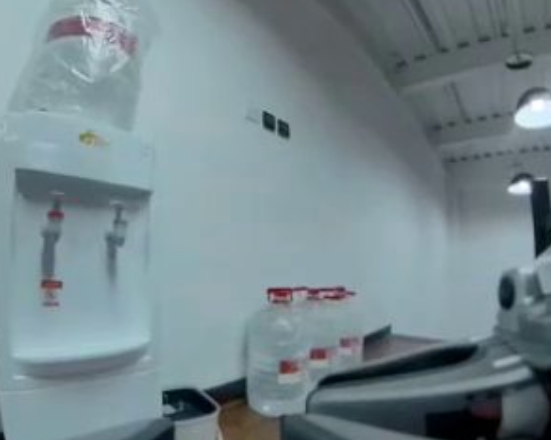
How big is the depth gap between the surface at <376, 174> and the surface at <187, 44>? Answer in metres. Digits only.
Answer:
1.39
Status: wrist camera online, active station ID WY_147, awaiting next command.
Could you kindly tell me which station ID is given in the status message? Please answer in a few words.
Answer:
WY_147
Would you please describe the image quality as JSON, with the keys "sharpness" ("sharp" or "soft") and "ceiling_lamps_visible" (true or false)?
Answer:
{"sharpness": "soft", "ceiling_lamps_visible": true}
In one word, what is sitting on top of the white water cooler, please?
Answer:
Bottle
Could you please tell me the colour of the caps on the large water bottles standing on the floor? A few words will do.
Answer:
Red
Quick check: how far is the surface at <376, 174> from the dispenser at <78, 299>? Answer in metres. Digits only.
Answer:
2.54
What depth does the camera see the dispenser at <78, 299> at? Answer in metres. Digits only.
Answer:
0.38
